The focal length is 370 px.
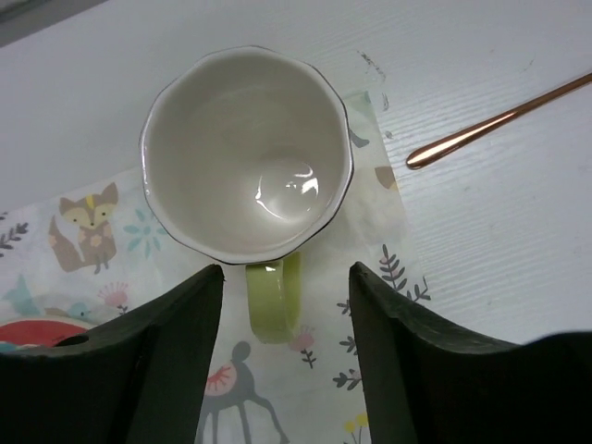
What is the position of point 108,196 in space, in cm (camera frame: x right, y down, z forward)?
(-13.9, -2.1, 26.7)

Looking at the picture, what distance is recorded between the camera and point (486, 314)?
0.224 metres

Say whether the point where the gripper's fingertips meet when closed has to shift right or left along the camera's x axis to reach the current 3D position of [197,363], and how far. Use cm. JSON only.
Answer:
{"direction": "left", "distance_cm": 2.6}

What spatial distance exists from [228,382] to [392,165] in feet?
0.593

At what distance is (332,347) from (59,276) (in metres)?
0.206

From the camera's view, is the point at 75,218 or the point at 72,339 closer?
the point at 72,339

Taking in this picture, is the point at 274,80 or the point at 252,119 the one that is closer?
the point at 274,80

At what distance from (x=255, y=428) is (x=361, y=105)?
8.85 inches

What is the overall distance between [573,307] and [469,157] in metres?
0.109

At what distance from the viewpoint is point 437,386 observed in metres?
0.055

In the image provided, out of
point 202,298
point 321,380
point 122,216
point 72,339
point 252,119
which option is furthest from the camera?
point 122,216

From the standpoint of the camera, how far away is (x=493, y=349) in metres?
0.065

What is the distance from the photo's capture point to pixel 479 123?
23.1cm

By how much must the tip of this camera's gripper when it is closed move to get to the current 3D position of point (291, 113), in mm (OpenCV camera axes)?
(3, -67, 8)

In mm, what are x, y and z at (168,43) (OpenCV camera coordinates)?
(-96, -135, 269)

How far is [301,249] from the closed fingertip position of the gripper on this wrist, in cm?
9.2

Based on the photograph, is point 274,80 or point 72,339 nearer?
point 72,339

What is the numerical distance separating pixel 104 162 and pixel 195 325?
0.210m

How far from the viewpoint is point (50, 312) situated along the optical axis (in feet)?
0.876

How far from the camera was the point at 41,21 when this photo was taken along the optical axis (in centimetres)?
28.9

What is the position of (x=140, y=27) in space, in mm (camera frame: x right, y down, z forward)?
(-119, -149, 274)

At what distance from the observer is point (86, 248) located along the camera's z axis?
0.266 metres

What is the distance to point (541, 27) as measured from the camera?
22.9 centimetres

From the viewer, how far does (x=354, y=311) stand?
135 mm

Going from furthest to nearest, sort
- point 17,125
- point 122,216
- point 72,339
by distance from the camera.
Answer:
1. point 17,125
2. point 122,216
3. point 72,339

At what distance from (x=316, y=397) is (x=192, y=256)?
0.124 meters

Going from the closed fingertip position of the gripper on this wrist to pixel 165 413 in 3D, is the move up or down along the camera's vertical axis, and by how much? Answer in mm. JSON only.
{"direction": "down", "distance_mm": 26}
